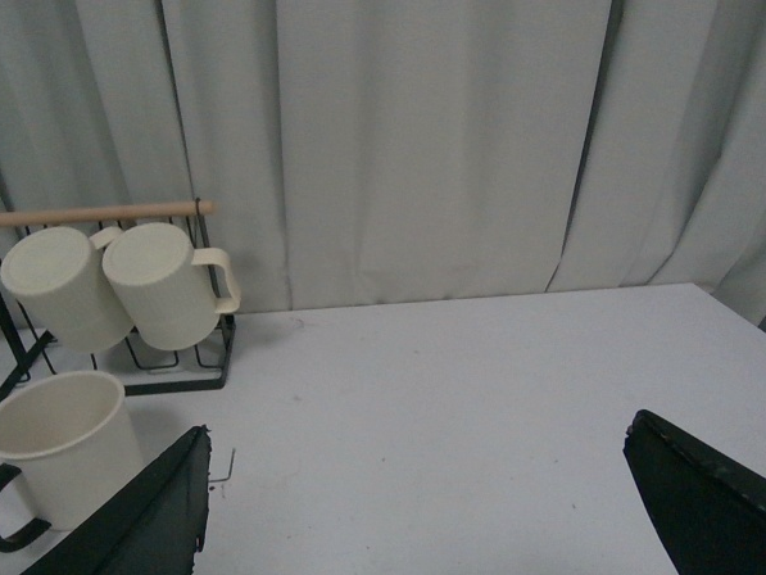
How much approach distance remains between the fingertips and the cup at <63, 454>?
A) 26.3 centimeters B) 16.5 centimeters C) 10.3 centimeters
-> B
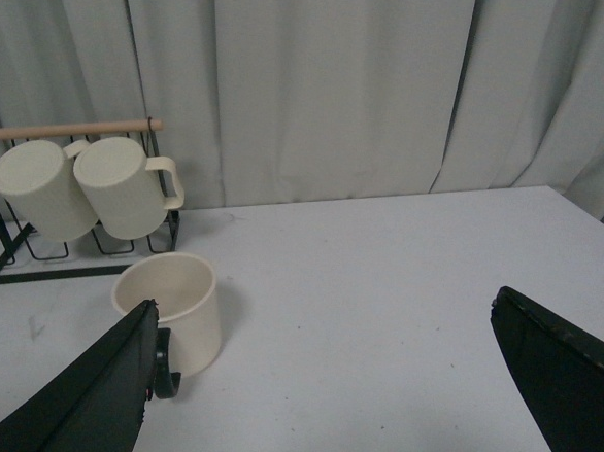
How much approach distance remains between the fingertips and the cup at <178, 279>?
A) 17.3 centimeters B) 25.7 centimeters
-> B
